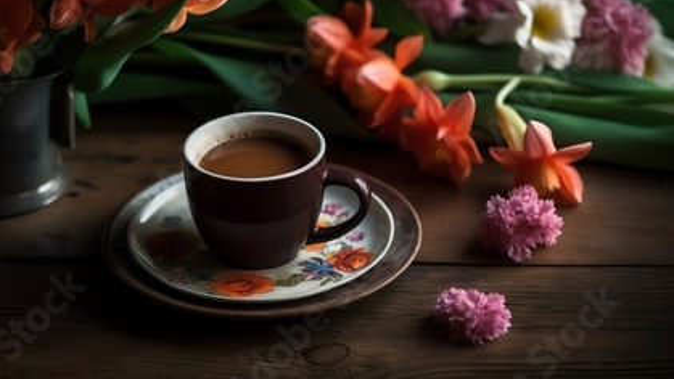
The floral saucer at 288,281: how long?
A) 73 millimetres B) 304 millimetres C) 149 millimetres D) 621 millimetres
C
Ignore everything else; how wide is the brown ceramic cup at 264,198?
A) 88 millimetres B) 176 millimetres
A
